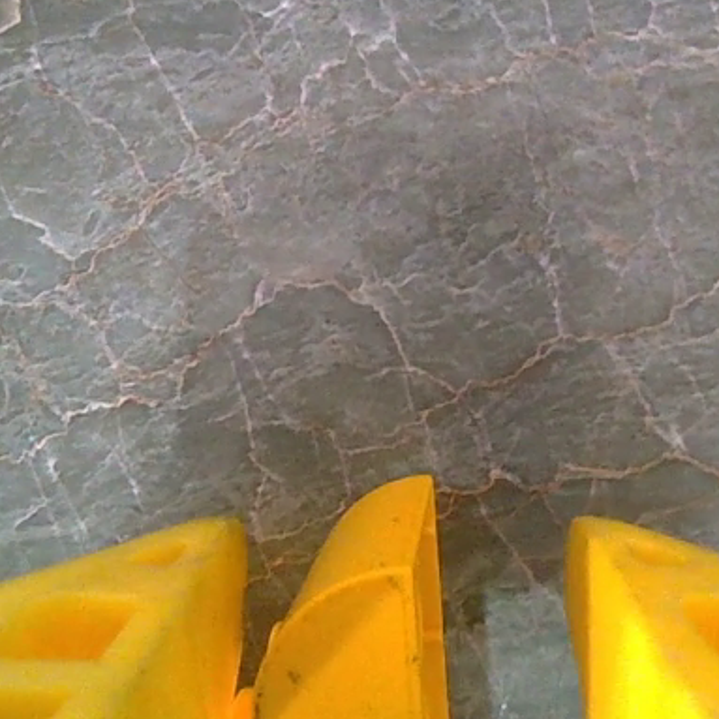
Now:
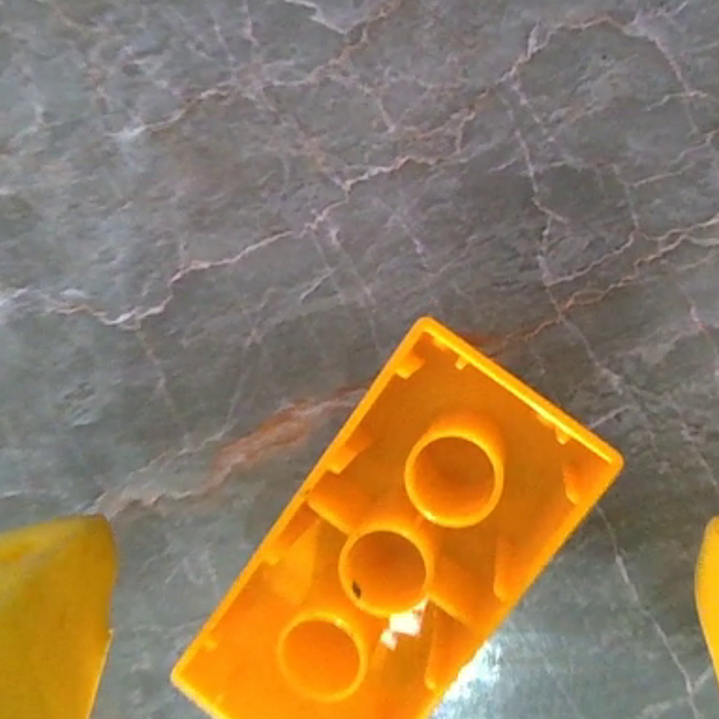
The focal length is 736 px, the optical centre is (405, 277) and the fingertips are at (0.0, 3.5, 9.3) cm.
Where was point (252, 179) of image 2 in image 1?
out of view
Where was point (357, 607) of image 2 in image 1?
out of view
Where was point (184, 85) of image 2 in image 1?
out of view
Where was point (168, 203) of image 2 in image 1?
out of view
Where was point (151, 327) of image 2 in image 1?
out of view
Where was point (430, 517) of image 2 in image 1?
out of view
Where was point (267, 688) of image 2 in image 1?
out of view
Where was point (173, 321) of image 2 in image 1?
out of view
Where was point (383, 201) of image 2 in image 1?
[102, 438]
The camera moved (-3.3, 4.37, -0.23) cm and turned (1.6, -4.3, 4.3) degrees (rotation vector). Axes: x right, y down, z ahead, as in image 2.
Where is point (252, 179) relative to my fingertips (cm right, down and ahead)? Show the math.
In image 1: out of view, so can't triangulate
Depth ≈ 12.2 cm
Right of the camera = (x - centre x) × depth / focal length = (252 - 405) × 12.2 / 736 = -2.5 cm
Down from the camera = (y - centre y) × depth / focal length = (179 - 277) × 12.2 / 736 = -1.6 cm
Offset = (right, down, depth) - fingertips = (-2.5, -1.6, 12.2) - (0.0, 3.5, 9.3) = (-2.5, -5.1, 2.9) cm
Is that point where the fingertips would close? no
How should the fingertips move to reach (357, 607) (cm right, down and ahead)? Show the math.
In image 1: out of view, so can't triangulate
Depth ≈ 10.2 cm
Right of the camera = (x - centre x) × depth / focal length = (357 - 405) × 10.2 / 736 = -0.7 cm
Down from the camera = (y - centre y) × depth / focal length = (607 - 277) × 10.2 / 736 = 4.6 cm
Offset = (right, down, depth) - fingertips = (-0.7, 4.6, 10.2) - (0.0, 3.5, 9.3) = (-0.7, 1.1, 0.9) cm
Is that point where the fingertips would close? maybe
